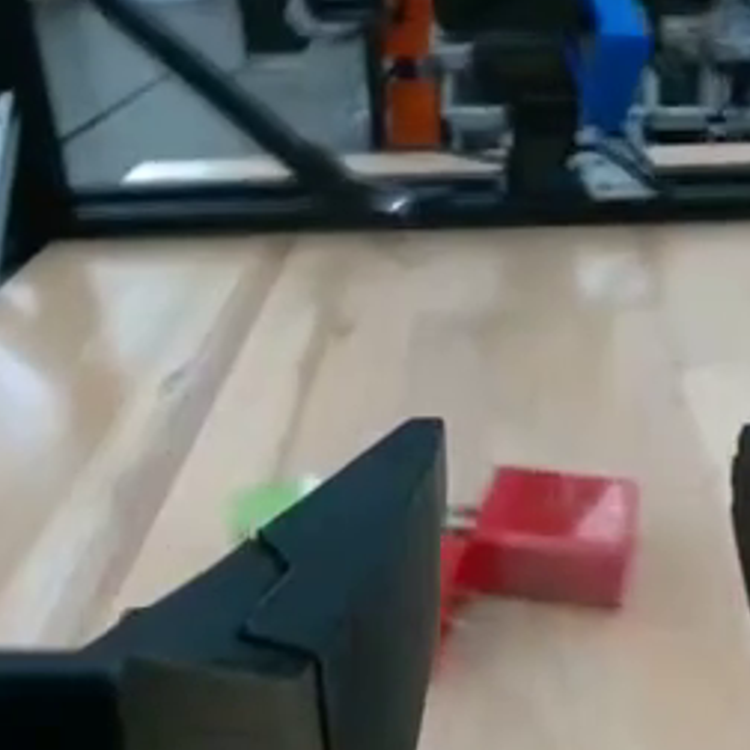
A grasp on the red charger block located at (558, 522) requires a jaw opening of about 5.5 cm.
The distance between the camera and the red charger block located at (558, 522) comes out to 34.4 cm.
